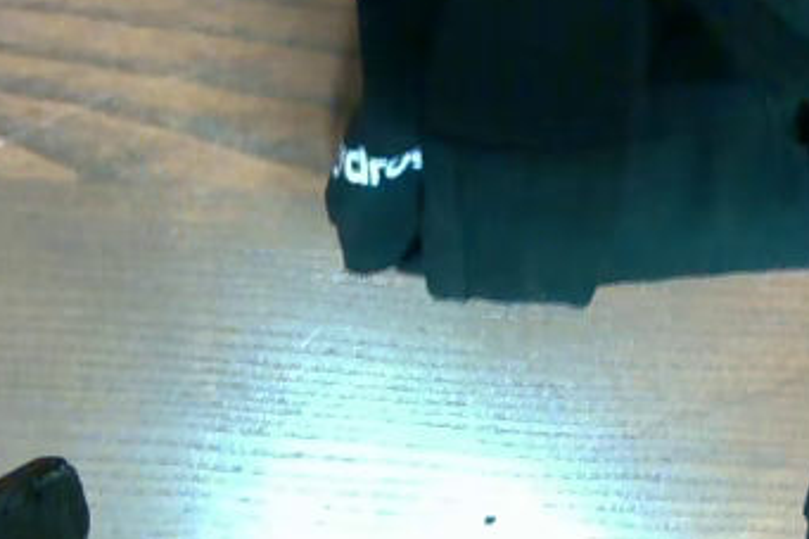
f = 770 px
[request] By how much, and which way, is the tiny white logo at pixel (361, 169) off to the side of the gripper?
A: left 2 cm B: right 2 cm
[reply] A
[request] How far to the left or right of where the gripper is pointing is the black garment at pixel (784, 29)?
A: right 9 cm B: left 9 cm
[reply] A
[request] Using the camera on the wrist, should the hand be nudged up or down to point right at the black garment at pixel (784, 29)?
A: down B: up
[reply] B
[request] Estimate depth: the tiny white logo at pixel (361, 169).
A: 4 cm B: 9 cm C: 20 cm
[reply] C
